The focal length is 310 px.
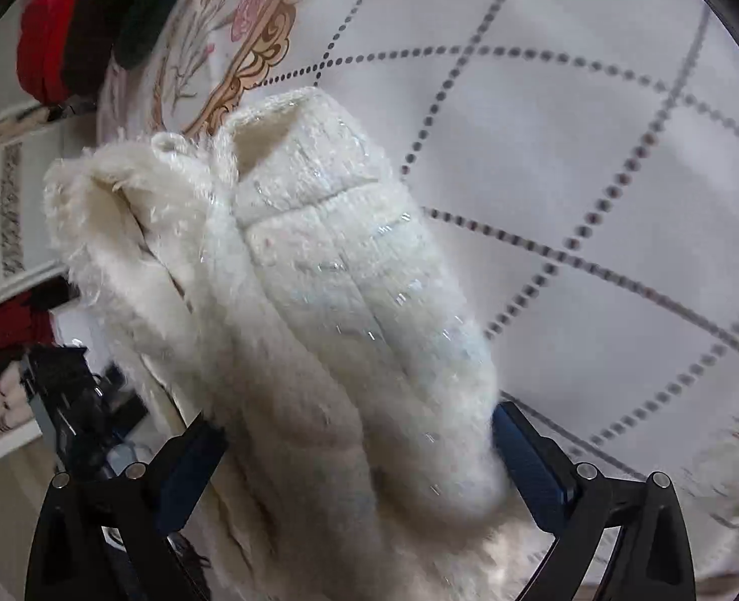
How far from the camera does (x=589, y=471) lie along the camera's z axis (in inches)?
2.29

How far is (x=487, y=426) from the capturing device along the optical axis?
9.5 cm

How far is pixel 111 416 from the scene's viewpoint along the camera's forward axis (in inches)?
9.54

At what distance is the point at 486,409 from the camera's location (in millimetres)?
96
